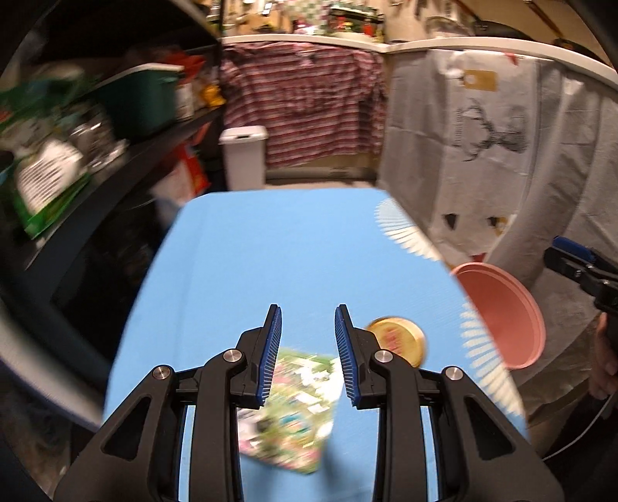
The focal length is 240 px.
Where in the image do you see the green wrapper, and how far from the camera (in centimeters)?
(294, 406), 18.3 centimeters

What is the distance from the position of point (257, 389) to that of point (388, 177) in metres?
1.166

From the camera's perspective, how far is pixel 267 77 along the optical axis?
0.886 m

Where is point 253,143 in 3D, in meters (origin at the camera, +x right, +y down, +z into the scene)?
(-0.233, -0.447, 0.895)

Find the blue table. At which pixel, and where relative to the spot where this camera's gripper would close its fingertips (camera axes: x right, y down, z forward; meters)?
[270, 251], offset (-0.058, -0.034, 0.225)

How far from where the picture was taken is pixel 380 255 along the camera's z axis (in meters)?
0.364

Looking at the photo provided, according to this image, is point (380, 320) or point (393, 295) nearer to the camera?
point (380, 320)

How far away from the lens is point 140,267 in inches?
16.11

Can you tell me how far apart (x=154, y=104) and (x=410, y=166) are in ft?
2.985

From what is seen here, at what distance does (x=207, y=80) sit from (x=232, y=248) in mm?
969

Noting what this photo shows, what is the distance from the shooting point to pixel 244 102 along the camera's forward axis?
948mm

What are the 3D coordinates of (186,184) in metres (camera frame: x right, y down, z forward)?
(-0.382, -0.208, 0.649)

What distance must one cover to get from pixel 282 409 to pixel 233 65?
1.221 m

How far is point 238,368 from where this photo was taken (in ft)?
0.230

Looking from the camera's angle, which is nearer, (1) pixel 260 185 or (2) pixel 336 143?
(1) pixel 260 185

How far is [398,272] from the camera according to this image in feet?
1.103

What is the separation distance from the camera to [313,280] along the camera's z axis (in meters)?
0.317

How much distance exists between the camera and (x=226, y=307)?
26.9 centimetres

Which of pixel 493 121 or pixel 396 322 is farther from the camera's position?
pixel 493 121
